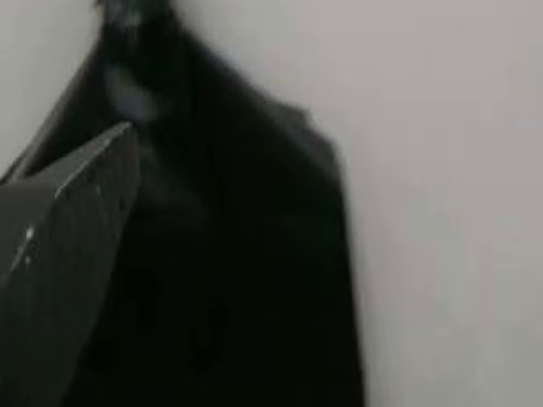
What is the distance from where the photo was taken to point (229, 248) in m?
0.480

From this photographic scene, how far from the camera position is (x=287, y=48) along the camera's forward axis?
1.563 feet

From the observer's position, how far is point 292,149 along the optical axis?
0.447 m

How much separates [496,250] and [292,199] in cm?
18.9

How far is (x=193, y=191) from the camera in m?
0.470

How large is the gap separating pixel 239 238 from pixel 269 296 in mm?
46

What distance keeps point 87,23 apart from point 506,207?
0.376m

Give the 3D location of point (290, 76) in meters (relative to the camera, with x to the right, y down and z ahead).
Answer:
(0.017, -0.080, 0.482)

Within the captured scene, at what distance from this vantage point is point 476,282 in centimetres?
51.1

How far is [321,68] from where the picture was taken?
1.566 ft

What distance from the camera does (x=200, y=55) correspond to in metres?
0.435

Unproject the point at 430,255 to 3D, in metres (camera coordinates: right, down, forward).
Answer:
(0.142, 0.034, 0.510)

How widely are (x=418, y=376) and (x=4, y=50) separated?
1.398ft

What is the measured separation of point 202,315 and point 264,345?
5.6 cm

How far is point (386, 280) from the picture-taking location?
1.713 feet

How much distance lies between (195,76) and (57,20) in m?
0.139

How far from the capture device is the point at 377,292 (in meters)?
0.527

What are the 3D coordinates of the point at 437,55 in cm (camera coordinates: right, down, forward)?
(13.8, -9.2, 46.4)
